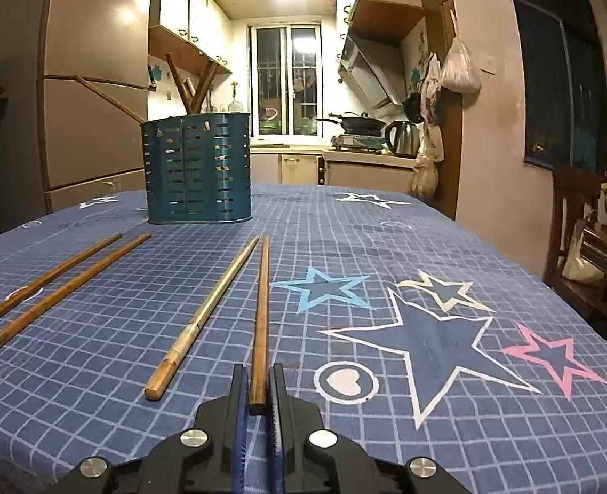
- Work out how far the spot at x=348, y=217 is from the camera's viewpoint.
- 18.0 inches.
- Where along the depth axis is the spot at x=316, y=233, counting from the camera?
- 14.5 inches.
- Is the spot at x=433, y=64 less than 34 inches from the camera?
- No.
